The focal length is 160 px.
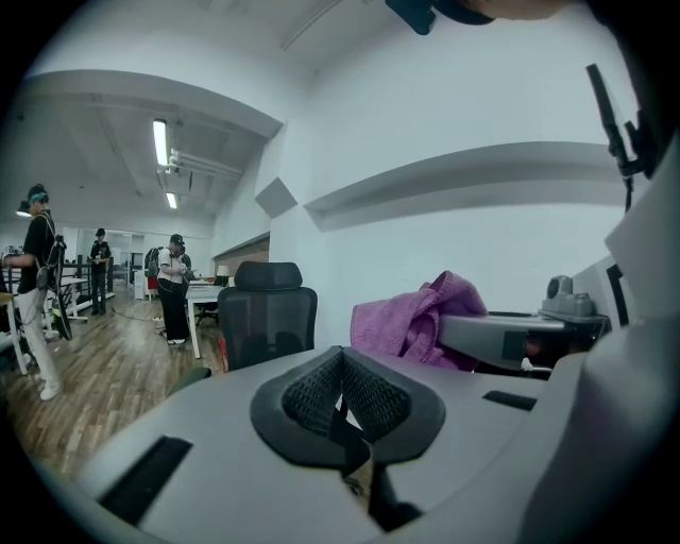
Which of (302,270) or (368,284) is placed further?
(302,270)

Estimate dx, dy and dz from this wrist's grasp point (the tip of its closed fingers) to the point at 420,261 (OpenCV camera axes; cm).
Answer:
(34.0, -8.5, 53.5)

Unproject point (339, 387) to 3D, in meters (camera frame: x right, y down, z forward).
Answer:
(0.000, 0.082, 0.097)

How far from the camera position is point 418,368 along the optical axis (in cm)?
7.3

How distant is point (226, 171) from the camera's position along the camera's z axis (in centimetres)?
227.0

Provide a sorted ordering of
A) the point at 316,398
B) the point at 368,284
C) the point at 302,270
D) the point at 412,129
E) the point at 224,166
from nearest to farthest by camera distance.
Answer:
the point at 316,398
the point at 412,129
the point at 368,284
the point at 302,270
the point at 224,166

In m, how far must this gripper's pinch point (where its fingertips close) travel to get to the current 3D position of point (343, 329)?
0.870

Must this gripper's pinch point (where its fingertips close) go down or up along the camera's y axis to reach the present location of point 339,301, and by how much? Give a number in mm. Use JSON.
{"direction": "down", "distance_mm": 139}

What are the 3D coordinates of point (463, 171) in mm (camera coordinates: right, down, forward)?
(507, -398, 495)

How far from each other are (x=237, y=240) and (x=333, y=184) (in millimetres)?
2054

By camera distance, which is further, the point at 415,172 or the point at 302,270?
the point at 302,270

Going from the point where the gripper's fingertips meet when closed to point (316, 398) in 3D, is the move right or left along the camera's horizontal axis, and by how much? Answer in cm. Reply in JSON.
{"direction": "left", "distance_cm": 2.1}

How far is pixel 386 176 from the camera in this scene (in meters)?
0.628

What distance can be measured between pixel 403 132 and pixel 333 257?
0.755m

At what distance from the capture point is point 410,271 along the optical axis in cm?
67.2

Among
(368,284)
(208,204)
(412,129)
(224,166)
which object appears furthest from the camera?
(208,204)

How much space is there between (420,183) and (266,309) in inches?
39.03

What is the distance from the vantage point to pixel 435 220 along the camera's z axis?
60.0 cm

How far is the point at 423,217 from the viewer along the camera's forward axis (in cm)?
63.4

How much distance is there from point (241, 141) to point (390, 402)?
10.764 feet

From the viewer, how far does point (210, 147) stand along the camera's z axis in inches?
75.88

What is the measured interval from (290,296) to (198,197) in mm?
4939

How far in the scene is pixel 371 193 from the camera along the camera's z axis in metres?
0.787

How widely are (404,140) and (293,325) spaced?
1.040 m

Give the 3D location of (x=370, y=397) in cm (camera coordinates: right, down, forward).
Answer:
(1.8, 7.3, 7.6)

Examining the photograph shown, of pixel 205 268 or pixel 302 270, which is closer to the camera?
pixel 302 270

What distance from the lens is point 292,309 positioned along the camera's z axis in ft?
2.853
